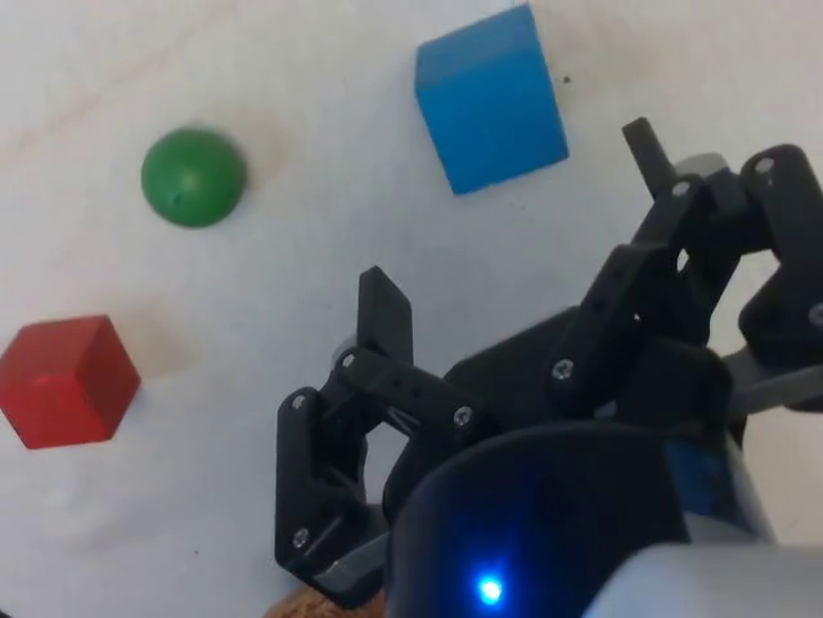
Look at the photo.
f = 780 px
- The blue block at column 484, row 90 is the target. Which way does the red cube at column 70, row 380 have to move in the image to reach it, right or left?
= right
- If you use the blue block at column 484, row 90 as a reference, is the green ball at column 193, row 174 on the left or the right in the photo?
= left
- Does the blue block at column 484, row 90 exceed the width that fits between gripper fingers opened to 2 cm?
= Yep
